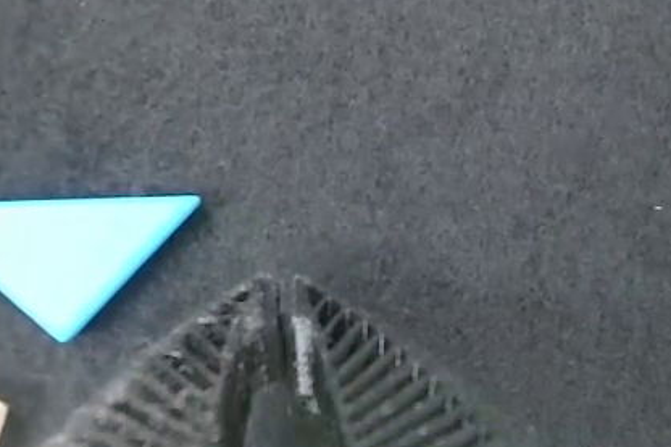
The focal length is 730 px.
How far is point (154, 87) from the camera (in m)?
0.137
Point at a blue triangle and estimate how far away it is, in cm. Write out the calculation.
Position in the image: (58, 249)
Endpoints: (55, 199), (60, 341)
Size in pixels = √((60 − 55)² + (341 − 199)²) = 142 px
Physical size ≈ 2.5 cm
Distance from the camera = focal length × physical size ÷ size in pixels = 730 × 2.5 ÷ 142 = 12.9 cm
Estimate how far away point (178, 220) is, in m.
0.132
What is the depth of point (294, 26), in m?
0.143
